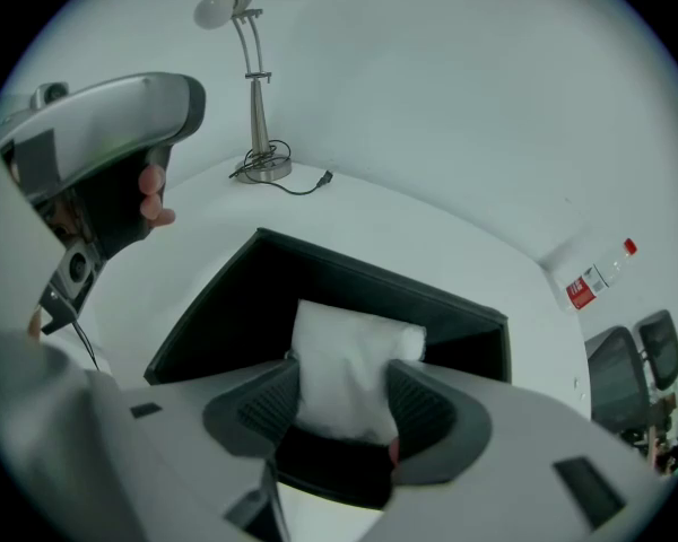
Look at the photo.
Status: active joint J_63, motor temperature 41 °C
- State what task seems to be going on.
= A gripper seems to be putting a soft white item into a black box or taking it out.
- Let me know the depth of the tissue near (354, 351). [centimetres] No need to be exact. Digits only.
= 10
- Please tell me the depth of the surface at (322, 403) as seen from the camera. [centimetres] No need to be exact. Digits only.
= 9
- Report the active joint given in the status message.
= The active joint is J_63.
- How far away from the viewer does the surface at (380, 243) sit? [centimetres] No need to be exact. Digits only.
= 27
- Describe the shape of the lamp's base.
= Round, like a disc
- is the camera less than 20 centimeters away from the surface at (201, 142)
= no
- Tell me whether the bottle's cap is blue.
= No, the bottle's cap is red.
